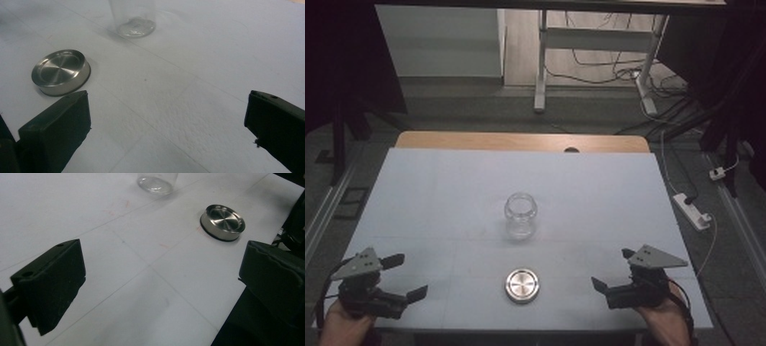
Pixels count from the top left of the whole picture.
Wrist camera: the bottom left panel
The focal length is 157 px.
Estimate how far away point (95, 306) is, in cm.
15.7
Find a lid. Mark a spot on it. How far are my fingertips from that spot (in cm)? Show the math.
Where the fingertips would meet: at (159, 252), depth ~ 10.8 cm
Lid: at (222, 222), depth ~ 25.4 cm
Ahead = object depth - fingertip depth = 25.4 - 10.8 = 14.6 cm
Right of the fingertips ~ 11.0 cm
Down from the fingertips ~ -5.5 cm
Straight-line distance = sqrt(ahead**2 + right**2 + down**2) = sqrt(14.6**2 + 11.0**2 + (-5.5)**2) = 19.1 cm
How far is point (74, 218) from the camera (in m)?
0.22
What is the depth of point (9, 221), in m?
0.20
